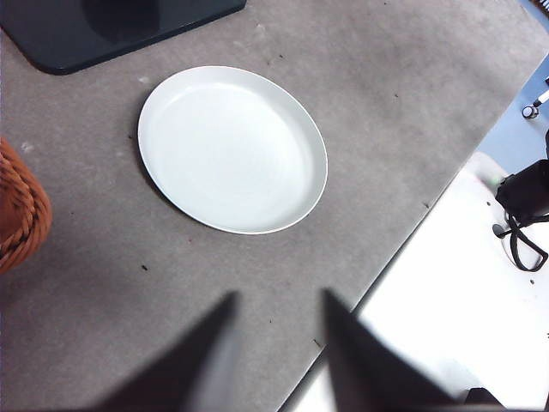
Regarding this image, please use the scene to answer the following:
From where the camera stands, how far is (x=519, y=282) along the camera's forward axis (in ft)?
1.511

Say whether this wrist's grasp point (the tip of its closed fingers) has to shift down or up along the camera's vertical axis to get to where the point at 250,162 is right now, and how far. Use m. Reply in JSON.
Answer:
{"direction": "up", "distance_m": 0.073}

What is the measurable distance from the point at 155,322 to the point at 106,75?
0.776ft

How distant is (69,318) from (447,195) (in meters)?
0.421

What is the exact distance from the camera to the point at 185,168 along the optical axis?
0.356 m

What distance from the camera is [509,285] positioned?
45.4 cm

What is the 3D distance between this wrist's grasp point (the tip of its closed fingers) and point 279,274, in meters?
0.231

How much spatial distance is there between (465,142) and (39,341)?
0.531 m

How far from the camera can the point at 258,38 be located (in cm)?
47.2

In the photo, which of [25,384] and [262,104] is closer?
[25,384]

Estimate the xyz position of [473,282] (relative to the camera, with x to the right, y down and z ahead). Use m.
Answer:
(0.214, 0.085, 0.435)

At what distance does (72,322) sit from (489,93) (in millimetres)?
638

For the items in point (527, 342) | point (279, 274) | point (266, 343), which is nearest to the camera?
point (266, 343)

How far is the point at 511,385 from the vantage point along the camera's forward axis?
396 mm

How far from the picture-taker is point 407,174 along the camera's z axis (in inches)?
18.45

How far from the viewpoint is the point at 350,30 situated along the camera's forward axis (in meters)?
0.550

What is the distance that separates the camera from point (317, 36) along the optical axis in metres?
0.517

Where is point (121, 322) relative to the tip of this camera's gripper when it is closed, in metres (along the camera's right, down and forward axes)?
(-0.119, 0.056, 0.166)

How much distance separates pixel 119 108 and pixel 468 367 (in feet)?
1.374

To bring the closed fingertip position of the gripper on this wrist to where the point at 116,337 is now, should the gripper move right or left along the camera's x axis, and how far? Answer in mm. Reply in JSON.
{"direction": "left", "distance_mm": 120}

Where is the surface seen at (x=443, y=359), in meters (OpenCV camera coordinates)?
(0.158, 0.149, 0.381)

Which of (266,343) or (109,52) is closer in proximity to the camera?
(266,343)

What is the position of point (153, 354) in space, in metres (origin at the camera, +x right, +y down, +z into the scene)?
(-0.093, 0.109, 0.288)

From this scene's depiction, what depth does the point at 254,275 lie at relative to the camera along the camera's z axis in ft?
1.125

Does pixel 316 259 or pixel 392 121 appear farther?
pixel 392 121

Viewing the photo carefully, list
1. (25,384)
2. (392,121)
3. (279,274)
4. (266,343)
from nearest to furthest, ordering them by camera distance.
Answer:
(25,384), (266,343), (279,274), (392,121)

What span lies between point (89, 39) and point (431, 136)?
412 millimetres
